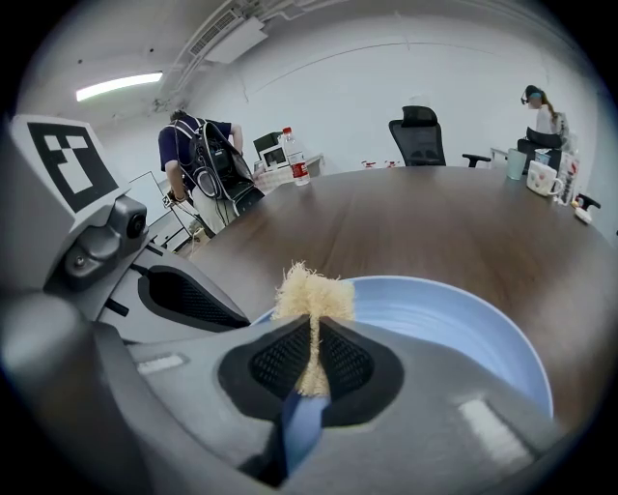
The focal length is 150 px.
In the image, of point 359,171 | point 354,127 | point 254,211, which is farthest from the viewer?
point 354,127

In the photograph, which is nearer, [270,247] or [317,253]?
[317,253]

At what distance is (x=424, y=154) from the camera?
0.98m

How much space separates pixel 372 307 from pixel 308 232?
18.3 cm

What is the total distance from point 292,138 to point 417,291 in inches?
24.40

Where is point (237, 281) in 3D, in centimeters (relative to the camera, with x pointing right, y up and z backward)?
(-11.7, -5.9, -21.6)

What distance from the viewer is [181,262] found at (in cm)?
10.2

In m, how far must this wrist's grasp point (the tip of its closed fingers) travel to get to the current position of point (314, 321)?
0.01

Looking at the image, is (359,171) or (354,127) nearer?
(359,171)

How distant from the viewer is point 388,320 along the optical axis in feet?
0.36

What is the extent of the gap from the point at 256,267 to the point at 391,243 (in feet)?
0.70

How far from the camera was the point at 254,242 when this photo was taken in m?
0.30

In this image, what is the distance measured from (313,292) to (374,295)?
54 mm

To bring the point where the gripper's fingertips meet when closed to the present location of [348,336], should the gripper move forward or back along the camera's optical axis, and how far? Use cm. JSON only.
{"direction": "back", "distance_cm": 3.5}

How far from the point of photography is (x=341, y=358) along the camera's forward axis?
0.07 metres

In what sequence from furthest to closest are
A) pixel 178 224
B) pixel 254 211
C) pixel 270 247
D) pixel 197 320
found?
pixel 178 224 → pixel 254 211 → pixel 270 247 → pixel 197 320

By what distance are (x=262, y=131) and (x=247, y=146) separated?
505 mm

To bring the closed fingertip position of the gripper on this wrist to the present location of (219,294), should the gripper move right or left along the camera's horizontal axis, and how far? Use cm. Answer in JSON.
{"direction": "left", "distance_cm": 7.1}

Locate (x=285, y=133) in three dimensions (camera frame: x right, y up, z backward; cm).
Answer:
(-9.6, 42.8, -48.5)

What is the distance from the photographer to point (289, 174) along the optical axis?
1.63 meters

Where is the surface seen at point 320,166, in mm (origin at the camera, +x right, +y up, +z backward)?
(174, 1368, -2398)

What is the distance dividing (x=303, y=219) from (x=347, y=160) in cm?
235.9

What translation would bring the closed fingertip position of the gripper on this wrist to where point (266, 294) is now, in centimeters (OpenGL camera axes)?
(-5.1, -1.2, -7.5)

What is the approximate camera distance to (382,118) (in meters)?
1.62

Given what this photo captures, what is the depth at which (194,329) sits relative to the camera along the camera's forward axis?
0.07 meters

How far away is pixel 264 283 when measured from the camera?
0.651 ft

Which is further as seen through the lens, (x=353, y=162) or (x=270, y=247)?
(x=353, y=162)
